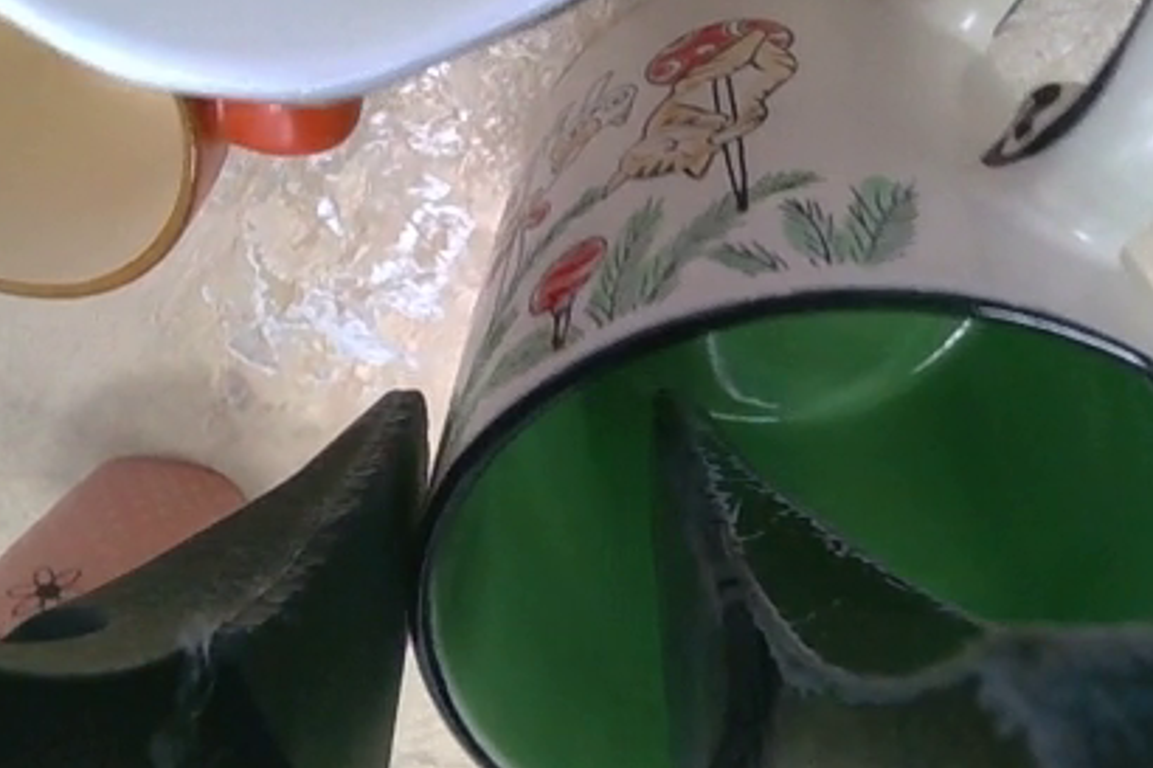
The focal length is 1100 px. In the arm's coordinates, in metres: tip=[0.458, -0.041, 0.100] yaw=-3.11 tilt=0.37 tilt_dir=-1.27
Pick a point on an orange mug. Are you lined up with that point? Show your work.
Orange mug: pixel (37, 175)
Going straight down, the gripper lands at: (595, 165)
Gap right in the picture ≈ -0.081 m
Gap up in the picture ≈ 0.020 m
Picture right, in the arm's axes = (cos(yaw), sin(yaw)) = (cos(-3.11), sin(-3.11)) = (-1.000, -0.032)
Picture up, in the arm's axes = (-sin(yaw), cos(yaw)) = (0.032, -1.000)
Move = gap right * picture right + gap up * picture up = -0.081 * (-1.000, -0.032) + 0.020 * (0.032, -1.000) = (0.082, -0.017) m
Goal = tip + move = (0.458, -0.041) + (0.082, -0.017) = (0.540, -0.058) m
Length of the move = sqrt(0.082^2 + (-0.017)^2) = 0.084 m
Lined up (within 0.02 m)? 0.084 >= 0.02, so no
